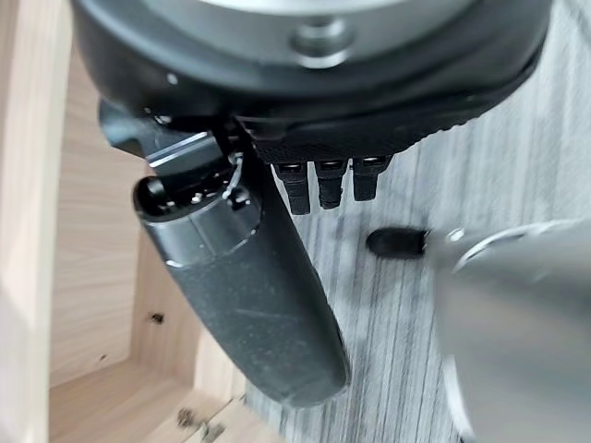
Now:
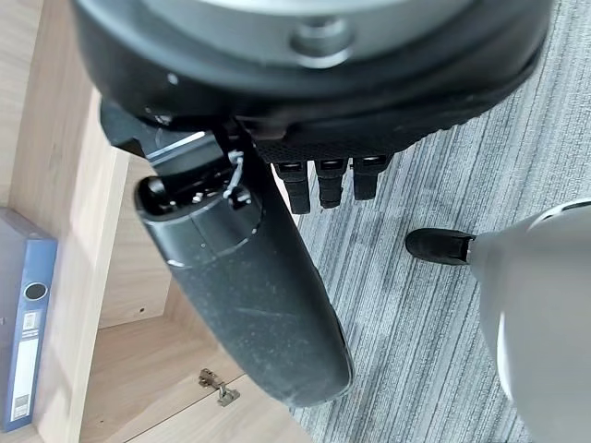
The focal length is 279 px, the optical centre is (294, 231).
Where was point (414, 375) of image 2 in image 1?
[396, 372]
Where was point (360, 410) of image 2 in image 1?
[350, 417]
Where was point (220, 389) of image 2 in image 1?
[202, 426]
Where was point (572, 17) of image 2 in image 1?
hidden
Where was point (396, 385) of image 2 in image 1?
[381, 385]
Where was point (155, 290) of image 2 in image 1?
[116, 332]
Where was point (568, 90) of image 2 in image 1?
hidden
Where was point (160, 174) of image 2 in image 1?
on the gripper
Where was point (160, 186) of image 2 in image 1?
on the gripper
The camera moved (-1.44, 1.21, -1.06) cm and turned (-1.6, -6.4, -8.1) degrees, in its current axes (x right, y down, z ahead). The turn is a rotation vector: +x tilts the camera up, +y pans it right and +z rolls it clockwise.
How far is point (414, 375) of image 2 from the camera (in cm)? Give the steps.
Same point in image 1: (396, 372)
Lens distortion: small
With the camera's turn undone = (396, 372) rotated by (1.6, 6.4, 8.1) degrees = (410, 384)
Parallax in y = 384 − 375 = 9 px, too small to triangulate
Estimated depth ≈ 58.5 cm
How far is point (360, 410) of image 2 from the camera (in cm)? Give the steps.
Same point in image 1: (350, 417)
Lens distortion: small
With the camera's turn undone = (350, 417) rotated by (1.6, 6.4, 8.1) degrees = (355, 418)
Parallax in y = 418 − 410 = 8 px, too small to triangulate
Estimated depth ≈ 63.7 cm
